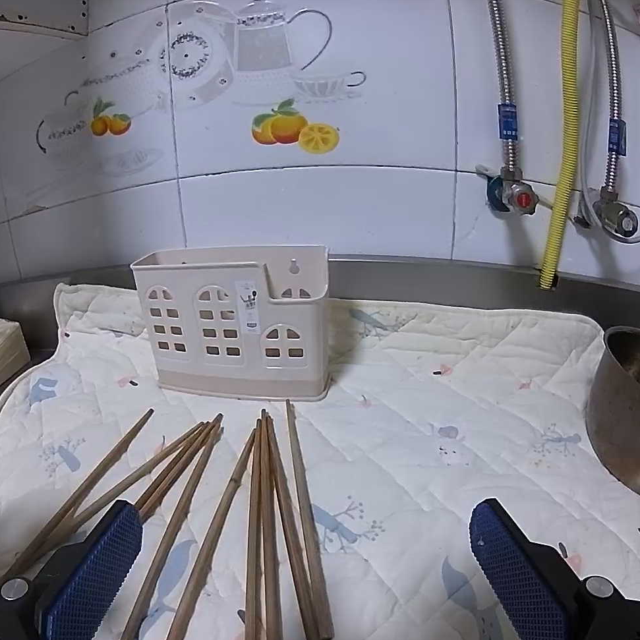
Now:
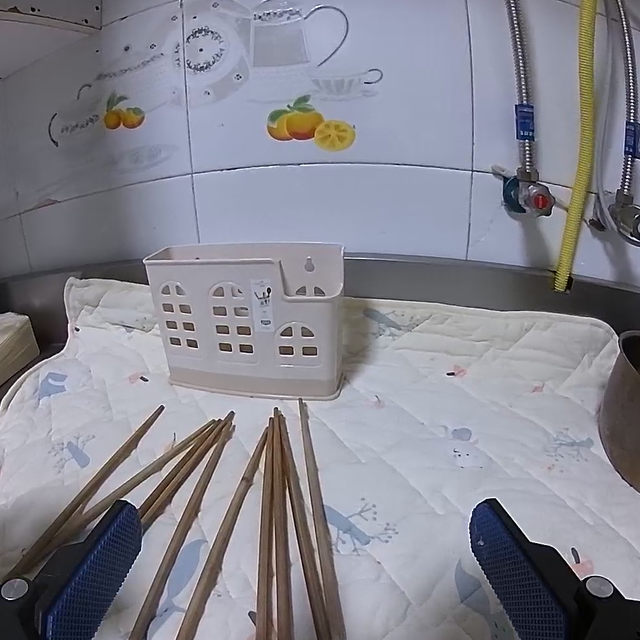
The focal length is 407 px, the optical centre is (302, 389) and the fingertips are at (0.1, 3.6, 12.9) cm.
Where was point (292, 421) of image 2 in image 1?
[279, 422]
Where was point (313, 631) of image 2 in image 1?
[301, 628]
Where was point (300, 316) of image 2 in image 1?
[285, 318]
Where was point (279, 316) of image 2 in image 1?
[264, 318]
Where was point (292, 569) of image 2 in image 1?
[281, 567]
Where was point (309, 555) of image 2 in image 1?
[297, 553]
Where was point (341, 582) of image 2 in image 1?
[328, 580]
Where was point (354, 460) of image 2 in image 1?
[341, 459]
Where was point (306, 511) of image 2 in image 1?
[293, 510]
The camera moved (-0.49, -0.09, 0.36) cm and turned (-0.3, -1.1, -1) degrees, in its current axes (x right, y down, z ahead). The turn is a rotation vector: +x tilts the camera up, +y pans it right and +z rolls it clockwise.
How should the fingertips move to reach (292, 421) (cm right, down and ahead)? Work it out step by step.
Match in image 1: (279, 422)
Lens distortion: small
Without the rotation = (279, 422) rotated by (0.3, 1.1, 1) degrees = (286, 419)
Shift in x = 286 - 292 = -6 px, too small to triangulate
Estimated depth ~ 37.9 cm
Right of the camera = (x - centre x) * depth / focal length = (292 - 302) * 37.9 / 407 = -0.9 cm
Down from the camera = (y - centre y) * depth / focal length = (421 - 389) * 37.9 / 407 = 3.0 cm
From the fingertips = (right, down, depth) - fingertips = (-0.9, 3.0, 37.9) - (0.1, 3.6, 12.9) = (-1.0, -0.6, 25.0) cm
Would closing now pinch that exact spot? no
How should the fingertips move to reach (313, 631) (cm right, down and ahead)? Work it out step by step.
Match in image 1: (301, 628)
Lens distortion: too large to triangulate
Estimated depth ~ 20.7 cm
Right of the camera ~ 0.6 cm
Down from the camera ~ 14.1 cm
From the fingertips = (right, down, depth) - fingertips = (0.6, 14.1, 20.7) - (0.1, 3.6, 12.9) = (0.5, 10.5, 7.8) cm
Would closing now pinch that exact spot? no
